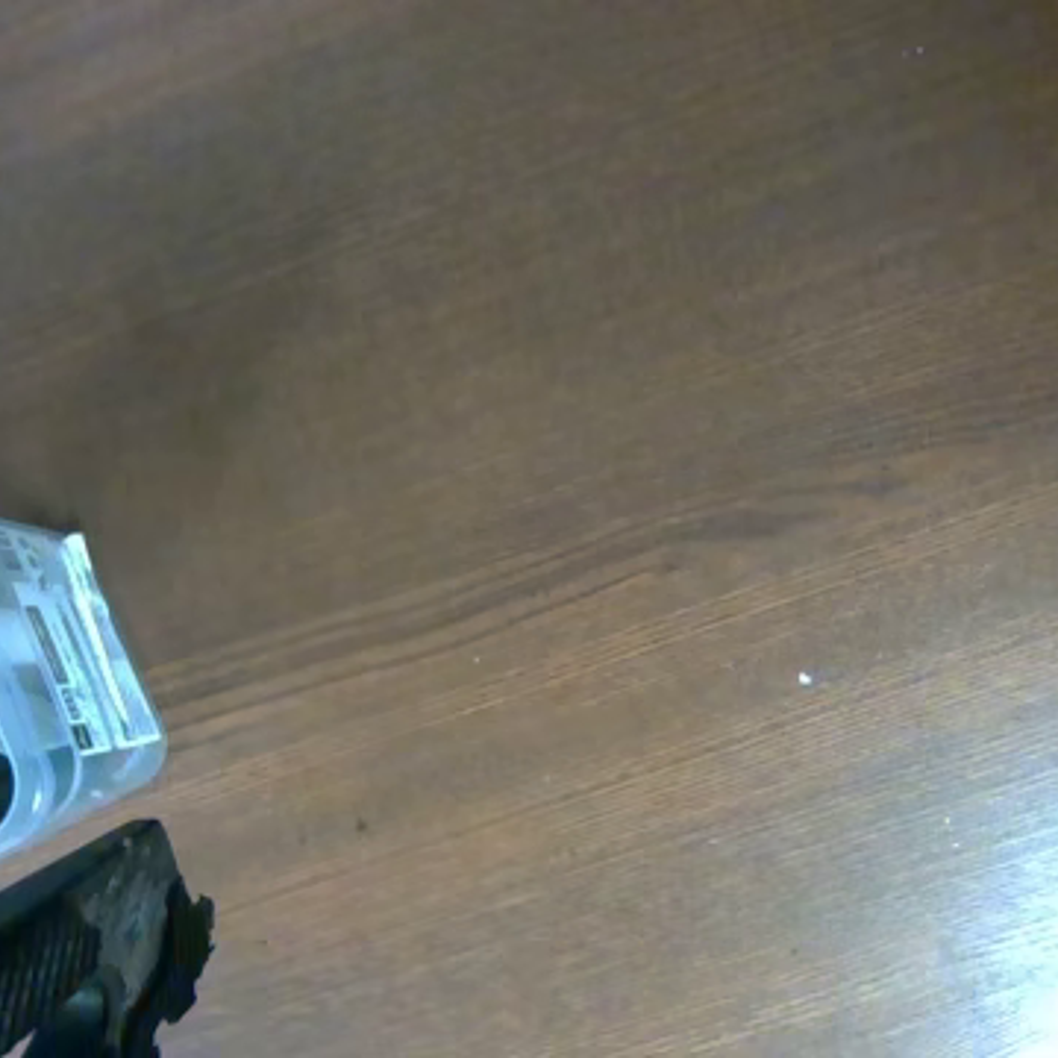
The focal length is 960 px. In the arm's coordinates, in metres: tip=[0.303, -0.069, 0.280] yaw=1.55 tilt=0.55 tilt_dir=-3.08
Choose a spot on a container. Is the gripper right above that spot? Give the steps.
Container: at (39, 677)
Where the gripper would land: (671, 702)
Gap right in the image ≈ -0.218 m
Gap up in the image ≈ 0.009 m
Image right, in the arm's axes = (cos(yaw), sin(yaw)) = (cos(1.55), sin(1.55)) = (0.021, 1.000)
Image up, in the arm's axes = (-sin(yaw), cos(yaw)) = (-1.000, 0.021)
Move = gap right · image right + gap up · image up = -0.218 · (0.021, 1.000) + 0.009 · (-1.000, 0.021) = (-0.014, -0.218) m
Target = tip + move = (0.303, -0.069) + (-0.014, -0.218) = (0.289, -0.287) m
Distance to move = √((-0.014)² + (-0.218)²) = 0.218 m
Lined up (within 0.02 m)? 0.218 ≥ 0.02, so no
